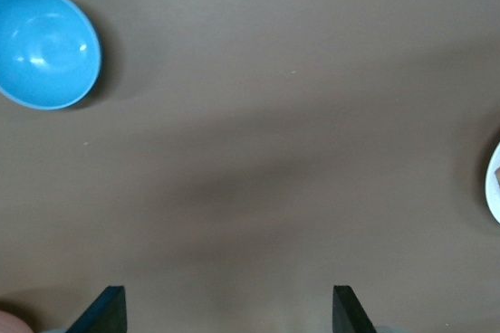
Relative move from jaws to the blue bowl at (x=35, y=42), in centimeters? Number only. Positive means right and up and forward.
(-26, 18, 29)
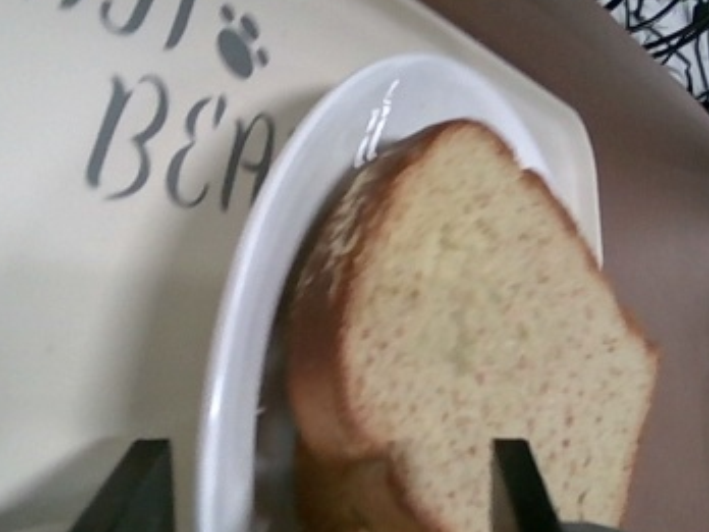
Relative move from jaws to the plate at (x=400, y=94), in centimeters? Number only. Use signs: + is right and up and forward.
(2, 8, 7)
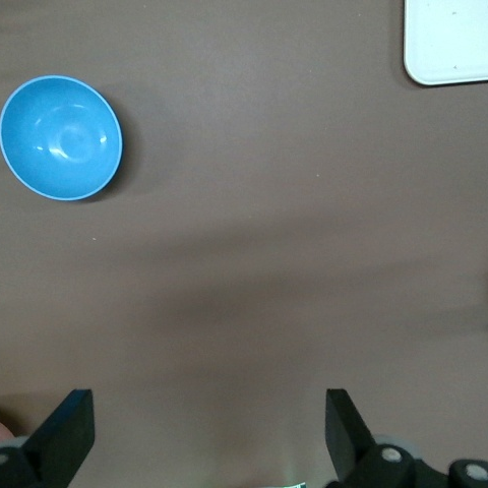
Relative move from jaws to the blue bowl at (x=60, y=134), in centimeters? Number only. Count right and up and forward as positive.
(-20, 17, 33)
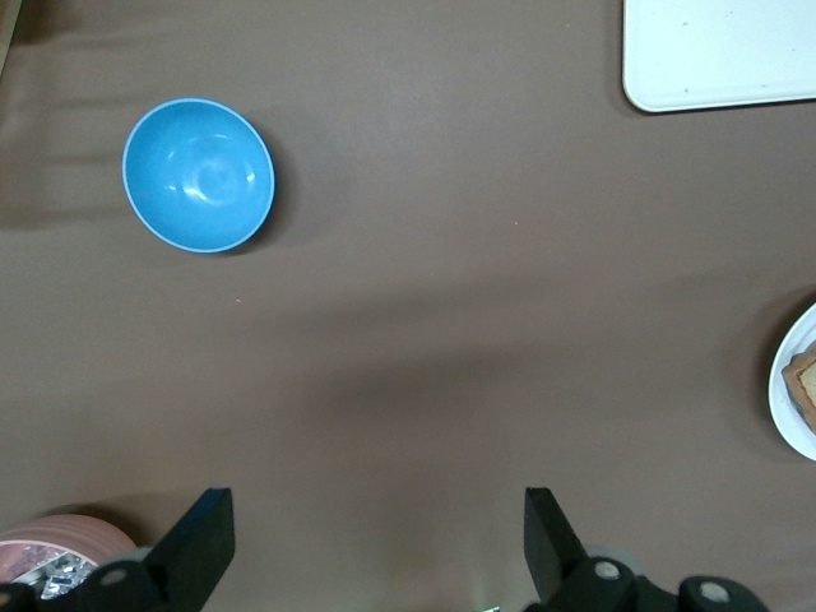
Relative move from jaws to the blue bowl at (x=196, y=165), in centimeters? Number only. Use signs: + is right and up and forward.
(-20, 18, 33)
